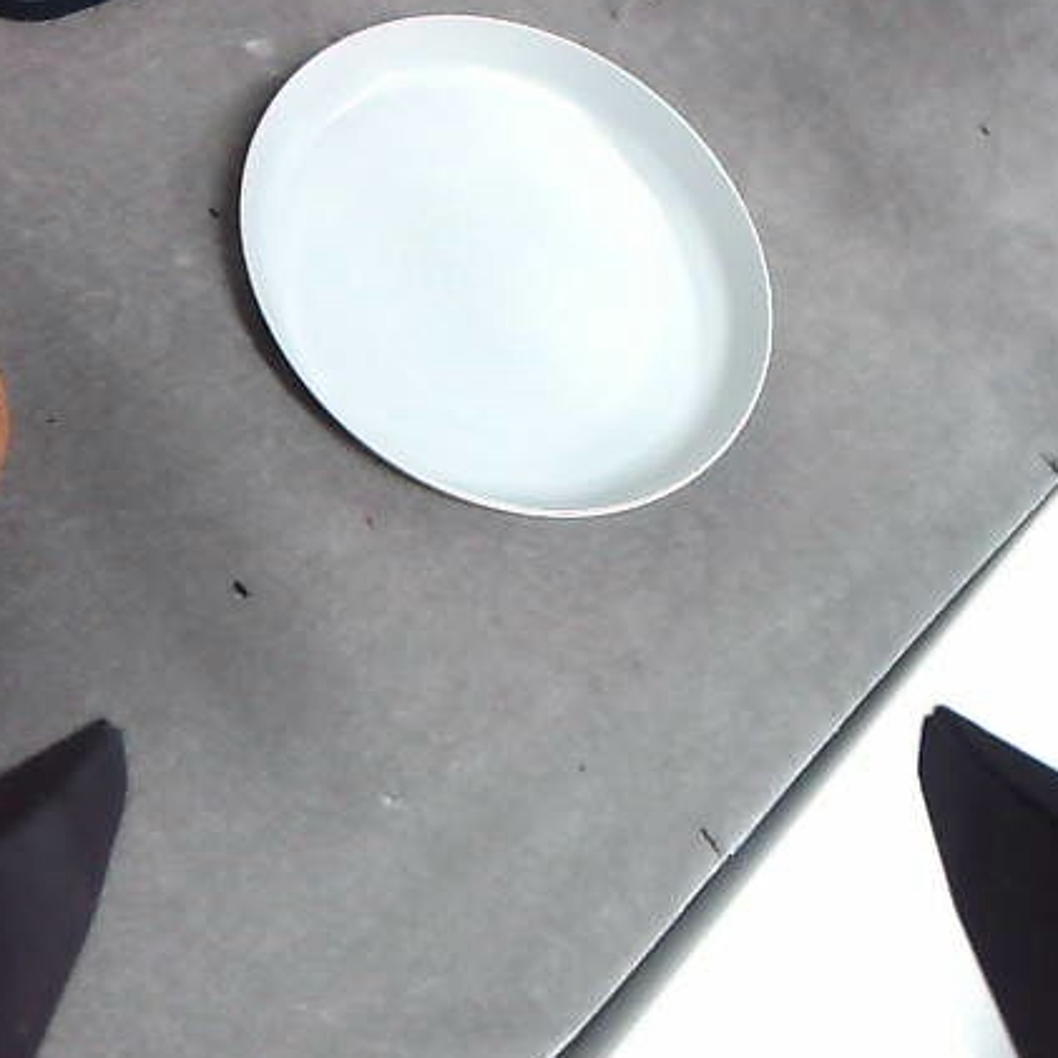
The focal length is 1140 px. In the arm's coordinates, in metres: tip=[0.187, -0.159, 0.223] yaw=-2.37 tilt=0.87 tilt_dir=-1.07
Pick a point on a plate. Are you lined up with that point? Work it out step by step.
Plate: pixel (501, 265)
Where the gripper would land, going straight down: (292, 925)
Error right in the image ≈ 0.050 m
Error up in the image ≈ 0.211 m
Image right, in the arm's axes = (cos(yaw), sin(yaw)) = (cos(-2.37), sin(-2.37)) = (-0.717, -0.697)
Image up, in the arm's axes = (-sin(yaw), cos(yaw)) = (0.697, -0.717)
Move = error right × image right + error up × image up = 0.050 × (-0.717, -0.697) + 0.211 × (0.697, -0.717) = (0.111, -0.186) m
Goal = tip + move = (0.187, -0.159) + (0.111, -0.186) = (0.298, -0.345) m
Length of the move = √(0.111² + (-0.186)²) = 0.217 m
Lined up (within 0.02 m)? 0.217 ≥ 0.02, so no
